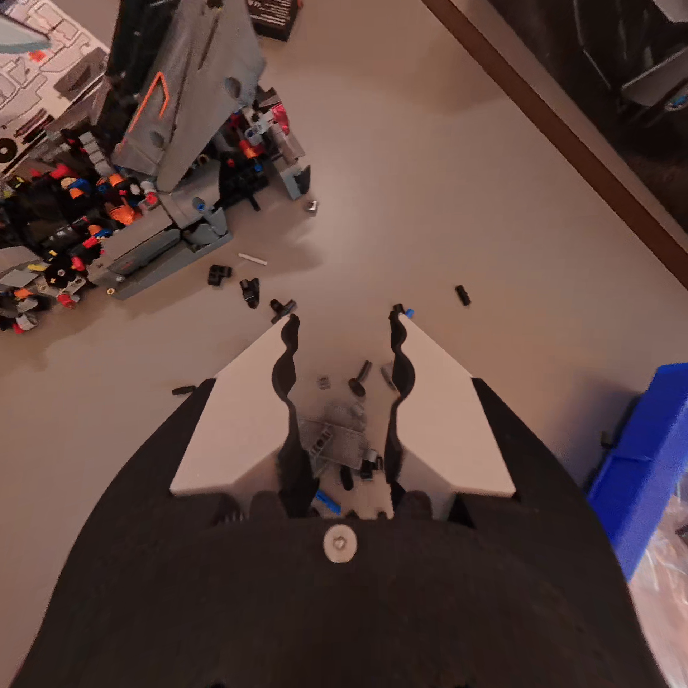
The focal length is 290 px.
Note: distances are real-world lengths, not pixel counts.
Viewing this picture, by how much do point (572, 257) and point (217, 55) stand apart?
26.0cm

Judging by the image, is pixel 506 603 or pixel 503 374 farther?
pixel 503 374

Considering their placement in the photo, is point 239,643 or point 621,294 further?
point 621,294

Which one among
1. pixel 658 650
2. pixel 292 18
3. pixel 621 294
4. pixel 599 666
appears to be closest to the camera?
pixel 599 666

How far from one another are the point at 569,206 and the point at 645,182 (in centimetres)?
6.0

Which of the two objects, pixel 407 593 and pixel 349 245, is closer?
pixel 407 593

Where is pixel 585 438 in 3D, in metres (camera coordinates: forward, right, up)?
(0.204, 0.171, -0.067)

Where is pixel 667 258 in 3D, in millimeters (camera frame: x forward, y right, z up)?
(219, 245, 64)

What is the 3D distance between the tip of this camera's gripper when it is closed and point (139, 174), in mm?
171

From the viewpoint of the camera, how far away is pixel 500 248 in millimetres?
226

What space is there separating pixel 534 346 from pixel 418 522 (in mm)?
209

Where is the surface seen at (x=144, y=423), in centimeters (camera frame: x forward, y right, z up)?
(21.8, -15.1, -6.0)

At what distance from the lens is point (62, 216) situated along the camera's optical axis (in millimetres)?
196

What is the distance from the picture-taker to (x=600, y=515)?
6.41 inches

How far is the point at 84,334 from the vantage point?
0.752 feet

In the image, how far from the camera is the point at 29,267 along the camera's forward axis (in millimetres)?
191

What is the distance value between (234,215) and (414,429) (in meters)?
0.234

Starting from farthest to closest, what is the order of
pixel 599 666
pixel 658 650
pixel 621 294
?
pixel 621 294 → pixel 658 650 → pixel 599 666

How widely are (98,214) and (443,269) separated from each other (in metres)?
0.252

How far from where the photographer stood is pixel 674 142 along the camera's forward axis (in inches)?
7.83

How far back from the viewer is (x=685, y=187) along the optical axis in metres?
0.206

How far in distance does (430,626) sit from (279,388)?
66 millimetres

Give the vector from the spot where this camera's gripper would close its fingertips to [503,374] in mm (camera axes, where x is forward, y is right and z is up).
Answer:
(60, 117, -38)

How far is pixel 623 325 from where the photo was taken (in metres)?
0.214

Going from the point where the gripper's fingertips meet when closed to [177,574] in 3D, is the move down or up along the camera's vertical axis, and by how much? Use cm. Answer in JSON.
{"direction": "down", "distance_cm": 5.1}

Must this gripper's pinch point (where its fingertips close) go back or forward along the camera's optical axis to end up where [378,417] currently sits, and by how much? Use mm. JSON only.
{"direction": "forward", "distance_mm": 60}

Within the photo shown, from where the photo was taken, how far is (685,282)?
0.216 metres
